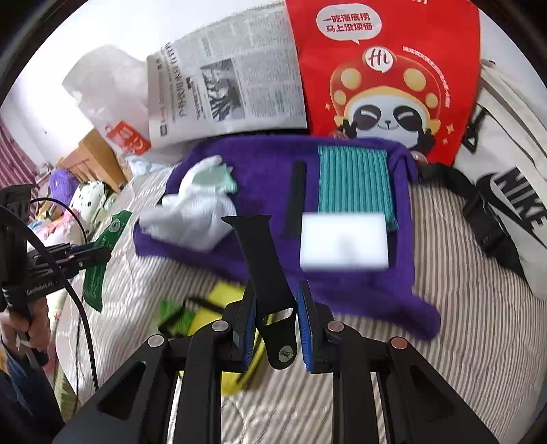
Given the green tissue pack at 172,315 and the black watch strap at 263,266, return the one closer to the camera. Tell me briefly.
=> The black watch strap, by the look of it.
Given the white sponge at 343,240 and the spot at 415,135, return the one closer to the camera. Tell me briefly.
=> The white sponge at 343,240, by the look of it.
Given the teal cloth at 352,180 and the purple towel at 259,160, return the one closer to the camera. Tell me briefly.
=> The teal cloth, by the look of it.
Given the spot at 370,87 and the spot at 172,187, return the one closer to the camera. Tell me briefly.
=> The spot at 370,87, by the look of it.
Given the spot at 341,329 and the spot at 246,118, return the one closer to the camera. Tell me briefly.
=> The spot at 341,329, by the look of it.
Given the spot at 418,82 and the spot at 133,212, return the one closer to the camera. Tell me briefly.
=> The spot at 418,82, by the look of it.
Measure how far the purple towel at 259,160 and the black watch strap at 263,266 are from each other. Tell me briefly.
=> About 9.2 inches apart.
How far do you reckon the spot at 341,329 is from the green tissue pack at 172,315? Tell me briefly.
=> Roughly 7.2 inches.
